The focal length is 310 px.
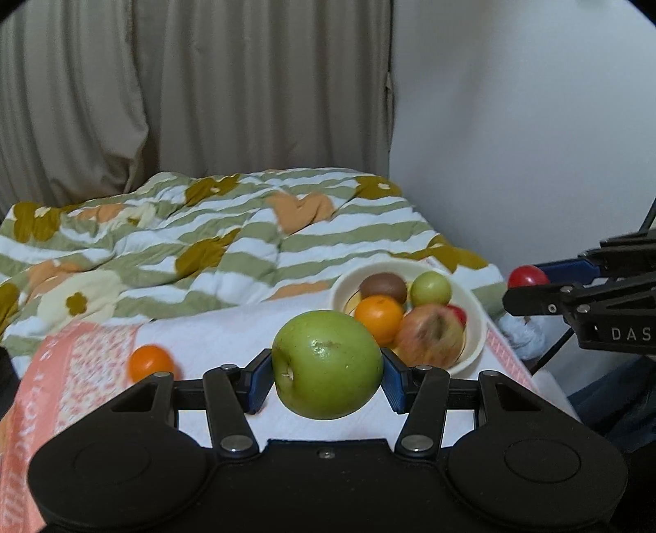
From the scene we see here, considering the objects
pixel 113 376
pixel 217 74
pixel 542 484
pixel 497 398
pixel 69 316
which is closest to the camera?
pixel 542 484

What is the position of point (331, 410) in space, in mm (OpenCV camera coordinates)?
(2, 51, 119)

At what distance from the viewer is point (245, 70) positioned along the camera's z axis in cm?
102.9

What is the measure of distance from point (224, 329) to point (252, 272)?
336 mm

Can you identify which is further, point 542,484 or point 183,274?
point 183,274

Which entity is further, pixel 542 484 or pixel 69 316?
pixel 69 316

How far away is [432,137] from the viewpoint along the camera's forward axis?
1012mm

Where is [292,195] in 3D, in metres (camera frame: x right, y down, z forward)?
(-0.119, -0.308, 1.014)

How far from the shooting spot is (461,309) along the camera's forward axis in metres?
0.365

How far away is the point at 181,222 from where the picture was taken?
2.991ft

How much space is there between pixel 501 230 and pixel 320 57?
1039mm

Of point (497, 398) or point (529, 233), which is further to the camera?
point (529, 233)

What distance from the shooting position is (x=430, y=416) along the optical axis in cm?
7.3

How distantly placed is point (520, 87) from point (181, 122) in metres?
1.272

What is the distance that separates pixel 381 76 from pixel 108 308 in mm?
1357

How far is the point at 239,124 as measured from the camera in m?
1.197

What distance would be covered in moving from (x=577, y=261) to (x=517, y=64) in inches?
31.23

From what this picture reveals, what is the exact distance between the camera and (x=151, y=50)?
82.0 centimetres

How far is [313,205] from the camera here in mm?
956

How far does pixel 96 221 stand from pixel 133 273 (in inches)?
14.99

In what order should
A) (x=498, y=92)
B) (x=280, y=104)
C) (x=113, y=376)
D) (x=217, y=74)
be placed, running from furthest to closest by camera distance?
(x=280, y=104)
(x=217, y=74)
(x=498, y=92)
(x=113, y=376)

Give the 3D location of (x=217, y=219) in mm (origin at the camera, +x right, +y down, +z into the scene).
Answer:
(-339, -205, 894)

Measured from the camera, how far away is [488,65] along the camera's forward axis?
0.638m
